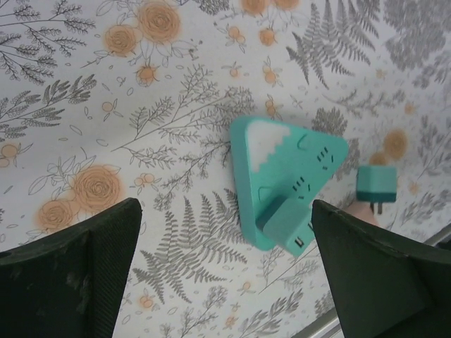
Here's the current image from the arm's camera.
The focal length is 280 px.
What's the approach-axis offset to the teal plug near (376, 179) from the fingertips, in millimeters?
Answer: Roughly 120 mm.
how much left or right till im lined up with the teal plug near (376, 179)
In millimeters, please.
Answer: Right 179 mm.
